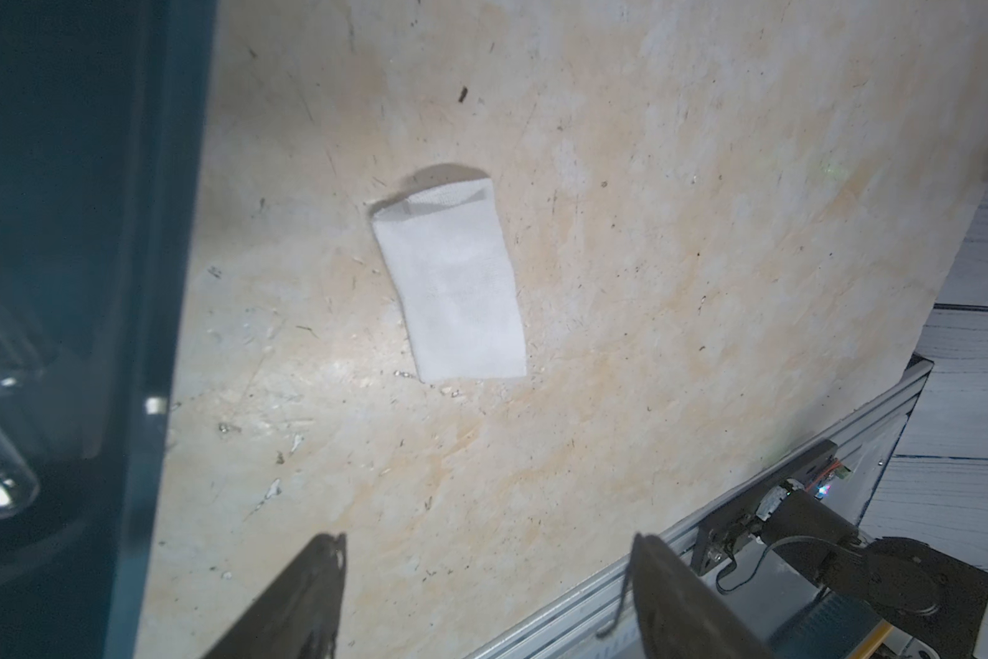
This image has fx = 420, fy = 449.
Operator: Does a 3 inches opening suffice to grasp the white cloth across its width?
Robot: Yes
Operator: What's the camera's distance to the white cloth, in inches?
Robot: It's 6.0 inches away.
